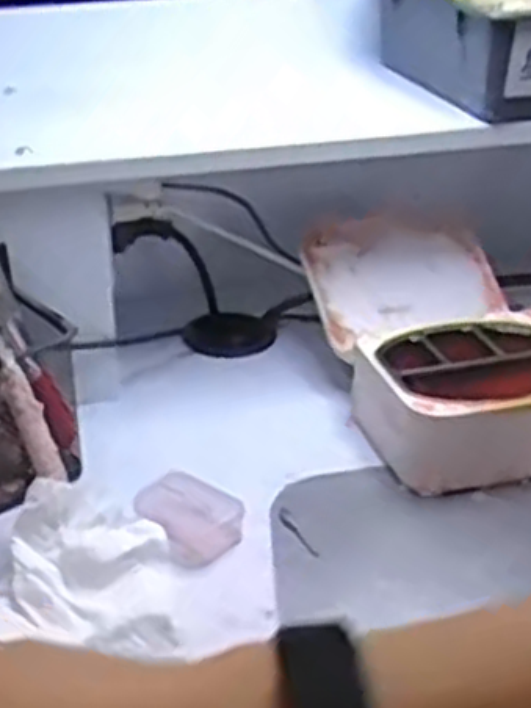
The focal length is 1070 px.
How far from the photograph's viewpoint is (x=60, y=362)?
0.61m

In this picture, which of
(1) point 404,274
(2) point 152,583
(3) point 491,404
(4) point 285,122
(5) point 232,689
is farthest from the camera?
(4) point 285,122

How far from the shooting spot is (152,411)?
0.70 m

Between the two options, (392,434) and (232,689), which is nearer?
(232,689)

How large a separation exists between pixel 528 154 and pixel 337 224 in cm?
14.3

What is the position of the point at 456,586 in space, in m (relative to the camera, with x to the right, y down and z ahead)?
(0.097, 0.118, 0.541)

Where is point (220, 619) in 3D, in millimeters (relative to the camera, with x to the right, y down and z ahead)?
(-22, 129, 513)

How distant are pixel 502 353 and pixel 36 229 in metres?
0.29

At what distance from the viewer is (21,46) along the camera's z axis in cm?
74.6

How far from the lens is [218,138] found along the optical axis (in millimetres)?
825

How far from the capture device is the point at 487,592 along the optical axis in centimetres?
54.1

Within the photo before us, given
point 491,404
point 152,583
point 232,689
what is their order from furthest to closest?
point 491,404
point 152,583
point 232,689

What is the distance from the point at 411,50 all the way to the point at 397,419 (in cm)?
28.6

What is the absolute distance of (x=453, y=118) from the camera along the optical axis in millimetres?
703

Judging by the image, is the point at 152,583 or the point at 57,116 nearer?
the point at 152,583

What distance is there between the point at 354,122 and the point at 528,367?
0.26 metres

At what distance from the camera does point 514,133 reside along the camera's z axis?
68.1 centimetres

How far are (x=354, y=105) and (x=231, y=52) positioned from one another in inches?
3.84

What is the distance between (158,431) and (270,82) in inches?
11.05

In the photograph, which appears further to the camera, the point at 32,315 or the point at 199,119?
the point at 199,119

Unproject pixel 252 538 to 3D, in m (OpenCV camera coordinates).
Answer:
(-0.007, 0.099, 0.571)

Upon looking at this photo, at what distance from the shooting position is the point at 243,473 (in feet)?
2.17

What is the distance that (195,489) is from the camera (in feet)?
1.90
